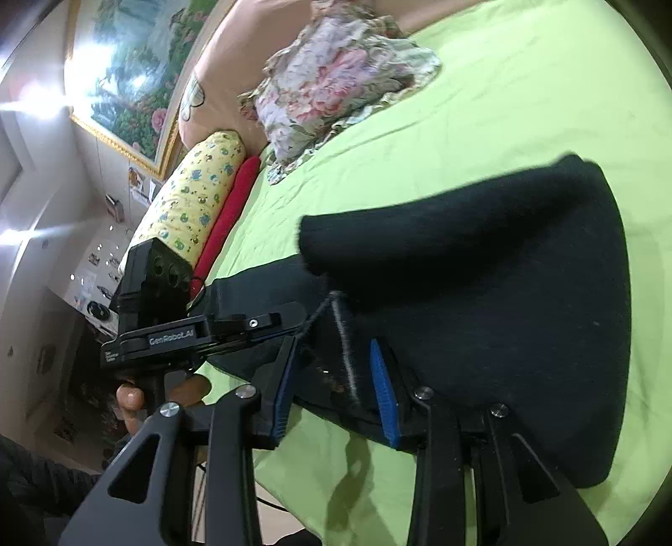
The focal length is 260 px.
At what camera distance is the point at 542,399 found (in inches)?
2.68

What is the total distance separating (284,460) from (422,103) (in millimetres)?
430

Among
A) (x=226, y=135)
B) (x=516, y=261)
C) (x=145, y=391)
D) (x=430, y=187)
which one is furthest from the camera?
(x=226, y=135)

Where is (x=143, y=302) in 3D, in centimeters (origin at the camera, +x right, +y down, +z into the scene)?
(-14.2, 1.9, 15.4)

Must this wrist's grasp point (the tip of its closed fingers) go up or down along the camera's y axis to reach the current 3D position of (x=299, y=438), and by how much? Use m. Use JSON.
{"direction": "down", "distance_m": 0.087}

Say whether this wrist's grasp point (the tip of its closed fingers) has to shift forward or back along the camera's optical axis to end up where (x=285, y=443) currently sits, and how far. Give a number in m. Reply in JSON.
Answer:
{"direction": "forward", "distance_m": 0.049}

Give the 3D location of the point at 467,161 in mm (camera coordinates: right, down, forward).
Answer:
(109, -96, 180)

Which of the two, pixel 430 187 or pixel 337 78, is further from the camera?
pixel 337 78

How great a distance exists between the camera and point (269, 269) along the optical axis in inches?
11.72

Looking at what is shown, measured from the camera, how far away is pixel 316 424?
166 millimetres

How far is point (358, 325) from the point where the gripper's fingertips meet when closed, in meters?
0.03

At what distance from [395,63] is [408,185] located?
0.895 ft

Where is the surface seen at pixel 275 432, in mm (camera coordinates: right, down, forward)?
(-19, 48, 69)

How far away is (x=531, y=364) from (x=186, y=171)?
2.674 ft

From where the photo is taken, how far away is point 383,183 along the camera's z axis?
265 mm

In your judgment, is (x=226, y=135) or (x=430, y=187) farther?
(x=226, y=135)

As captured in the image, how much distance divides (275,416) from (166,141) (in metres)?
1.48

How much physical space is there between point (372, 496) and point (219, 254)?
0.66 m

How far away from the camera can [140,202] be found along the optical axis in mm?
1680

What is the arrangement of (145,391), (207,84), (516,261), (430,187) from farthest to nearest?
(207,84), (430,187), (145,391), (516,261)

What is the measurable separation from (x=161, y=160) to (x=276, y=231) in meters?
1.33

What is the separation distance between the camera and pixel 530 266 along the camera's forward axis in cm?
9.7

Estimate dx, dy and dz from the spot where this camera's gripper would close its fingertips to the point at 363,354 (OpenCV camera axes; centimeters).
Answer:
(1.6, 0.9, 2.0)

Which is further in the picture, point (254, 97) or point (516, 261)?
point (254, 97)

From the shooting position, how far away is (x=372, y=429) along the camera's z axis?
127mm

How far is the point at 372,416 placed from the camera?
0.421 ft

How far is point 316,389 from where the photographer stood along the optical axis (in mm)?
167
